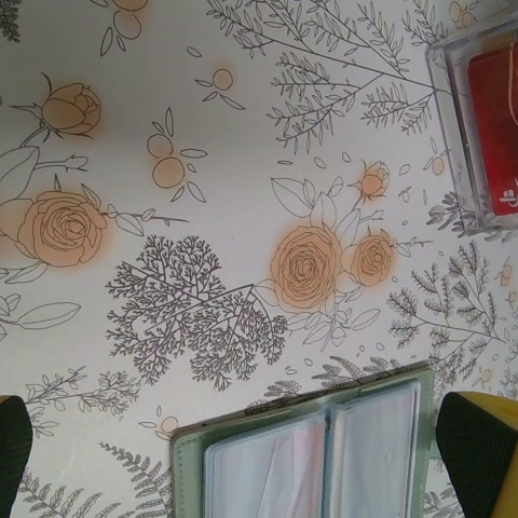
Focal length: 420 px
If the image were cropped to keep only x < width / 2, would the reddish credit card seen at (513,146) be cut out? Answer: Yes.
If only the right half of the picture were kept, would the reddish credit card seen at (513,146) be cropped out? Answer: No.
